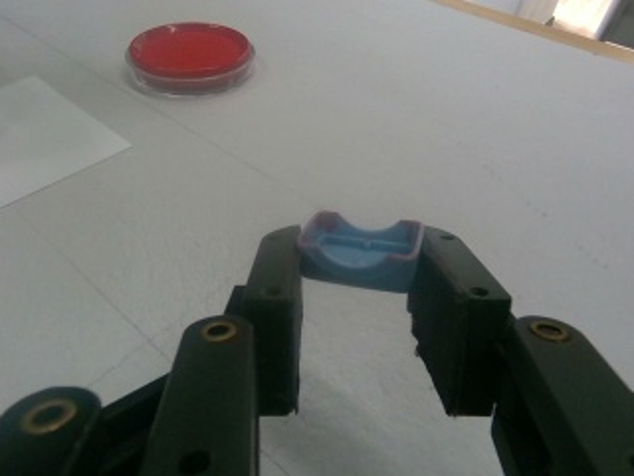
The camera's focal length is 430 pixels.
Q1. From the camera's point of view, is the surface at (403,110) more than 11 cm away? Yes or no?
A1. yes

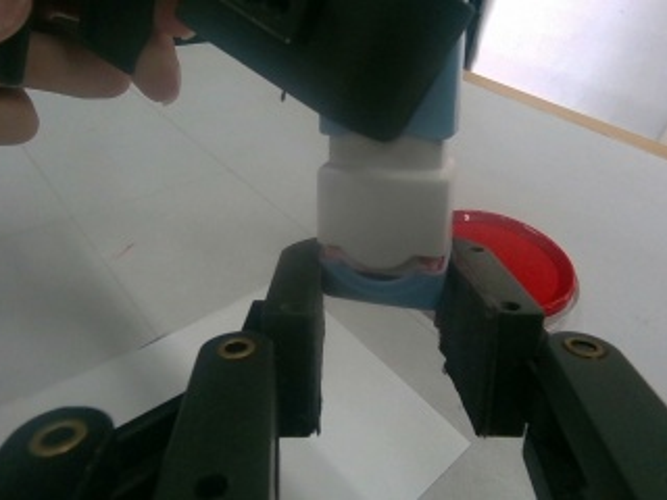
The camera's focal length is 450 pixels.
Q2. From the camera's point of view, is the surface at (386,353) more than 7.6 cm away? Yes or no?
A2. yes

